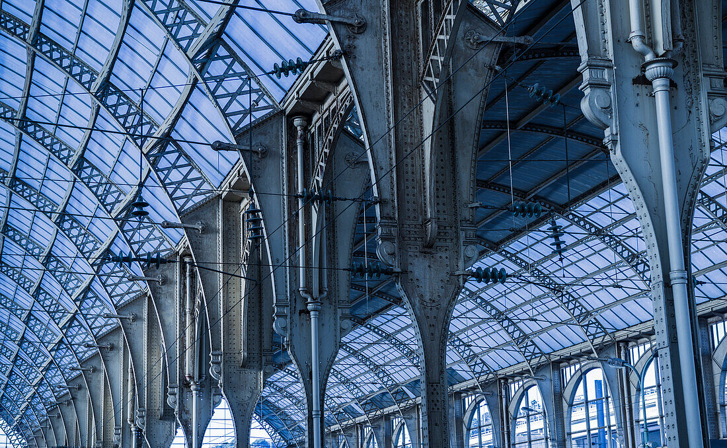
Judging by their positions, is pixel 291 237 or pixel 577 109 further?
pixel 577 109

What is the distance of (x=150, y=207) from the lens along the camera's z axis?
41.2 m

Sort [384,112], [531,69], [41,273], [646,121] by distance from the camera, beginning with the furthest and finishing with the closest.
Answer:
[41,273], [531,69], [384,112], [646,121]

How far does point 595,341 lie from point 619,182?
14.8m

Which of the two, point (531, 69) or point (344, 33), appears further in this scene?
point (531, 69)

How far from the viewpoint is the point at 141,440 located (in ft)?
162

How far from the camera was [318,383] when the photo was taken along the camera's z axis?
2447 centimetres

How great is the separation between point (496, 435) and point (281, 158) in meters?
39.5

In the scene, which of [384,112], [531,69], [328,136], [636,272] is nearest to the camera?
[384,112]

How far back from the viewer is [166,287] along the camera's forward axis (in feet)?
143

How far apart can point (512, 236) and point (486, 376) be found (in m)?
19.2

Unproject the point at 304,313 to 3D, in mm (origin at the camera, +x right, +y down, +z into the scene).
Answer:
(-1753, 2654, 26016)

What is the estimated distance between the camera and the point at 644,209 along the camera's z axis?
1018 cm

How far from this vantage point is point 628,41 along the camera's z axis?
1059 cm

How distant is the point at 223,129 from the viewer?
3125 centimetres

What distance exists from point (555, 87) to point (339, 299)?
41.5 ft

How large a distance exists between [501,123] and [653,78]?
999 inches

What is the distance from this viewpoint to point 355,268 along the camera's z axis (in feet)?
61.9

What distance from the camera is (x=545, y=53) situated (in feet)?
94.5

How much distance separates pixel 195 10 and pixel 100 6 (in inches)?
203

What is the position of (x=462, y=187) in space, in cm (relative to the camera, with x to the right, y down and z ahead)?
(194, -71, 1720)

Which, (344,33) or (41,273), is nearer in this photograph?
(344,33)

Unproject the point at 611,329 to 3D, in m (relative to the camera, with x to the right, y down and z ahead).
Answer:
(14.47, 6.16, 51.31)
